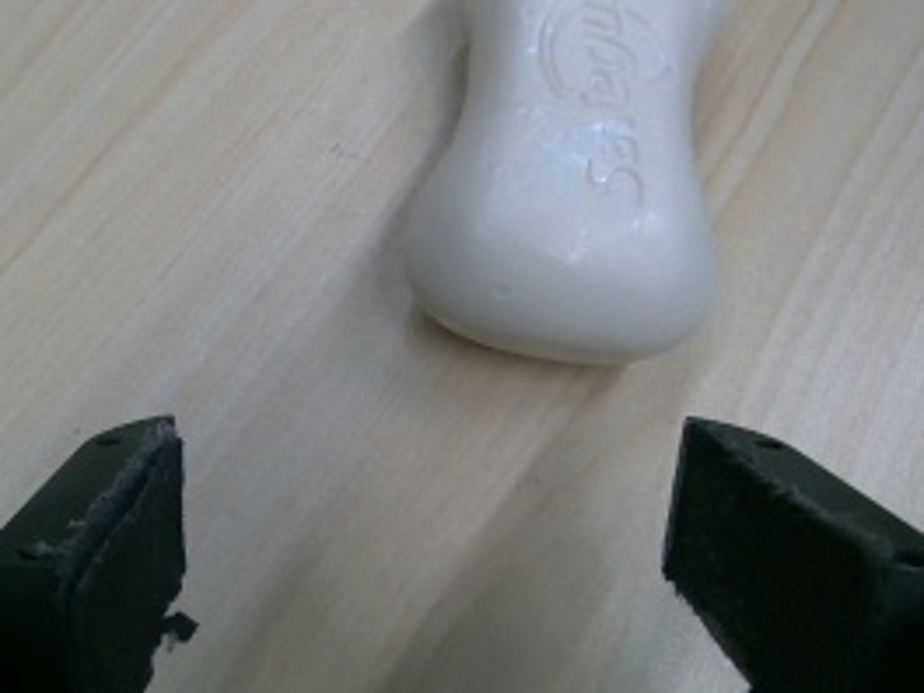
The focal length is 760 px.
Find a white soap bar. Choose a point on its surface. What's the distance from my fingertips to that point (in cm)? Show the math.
Where the fingertips would meet: at (425, 470), depth ≈ 11.4 cm
White soap bar: at (558, 225), depth ≈ 11.6 cm
Ahead = object depth - fingertip depth = 11.6 - 11.4 = 0.2 cm
Right of the fingertips ≈ 2.1 cm
Down from the fingertips ≈ -3.7 cm
Straight-line distance = sqrt(ahead^2 + right^2 + down^2) = sqrt(0.2^2 + 2.1^2 + (-3.7)^2) = 4.3 cm
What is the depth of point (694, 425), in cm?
9.2
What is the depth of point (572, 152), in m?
0.12
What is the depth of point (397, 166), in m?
0.15
